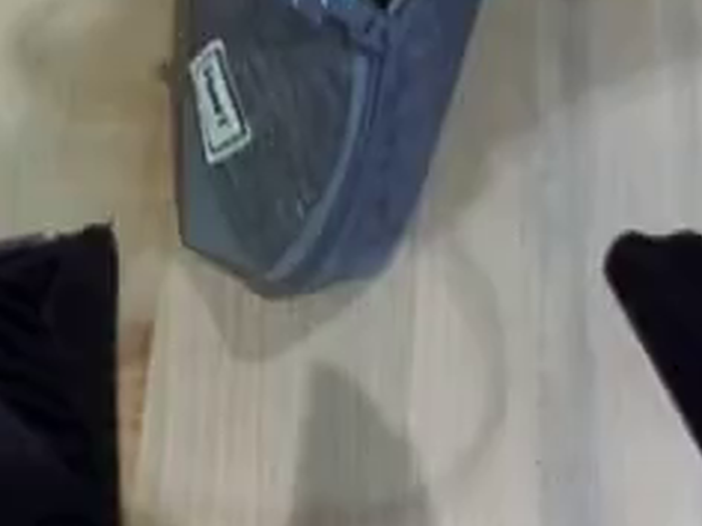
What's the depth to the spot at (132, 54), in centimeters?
39.2 centimeters.

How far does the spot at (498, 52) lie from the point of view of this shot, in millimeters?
443 millimeters.

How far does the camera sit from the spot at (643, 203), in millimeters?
444 millimeters.

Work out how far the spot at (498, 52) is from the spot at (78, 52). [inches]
6.5 inches.

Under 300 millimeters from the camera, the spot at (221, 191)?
No.

